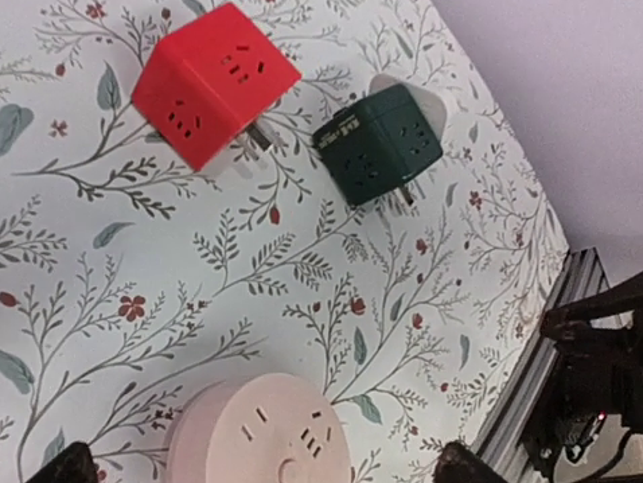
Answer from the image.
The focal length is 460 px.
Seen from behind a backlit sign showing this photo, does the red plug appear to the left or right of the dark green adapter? right
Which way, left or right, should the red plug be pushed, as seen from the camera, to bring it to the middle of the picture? right
